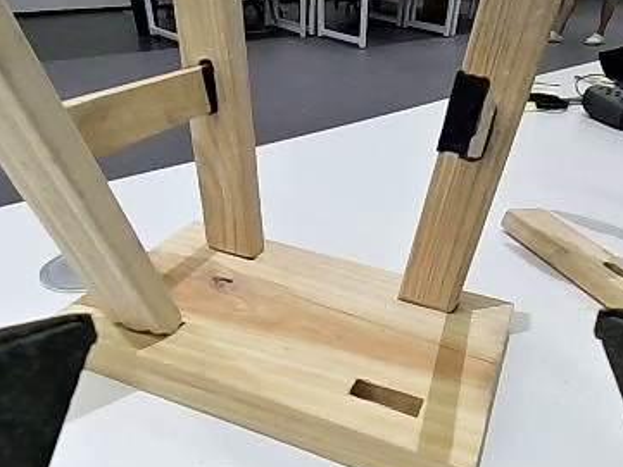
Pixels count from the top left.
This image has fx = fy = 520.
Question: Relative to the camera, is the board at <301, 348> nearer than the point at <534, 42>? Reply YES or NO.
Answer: NO

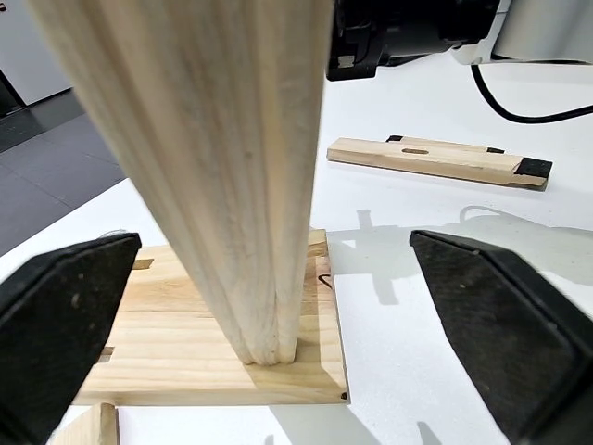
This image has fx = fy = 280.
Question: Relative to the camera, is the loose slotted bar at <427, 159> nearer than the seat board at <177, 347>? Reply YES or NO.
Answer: NO

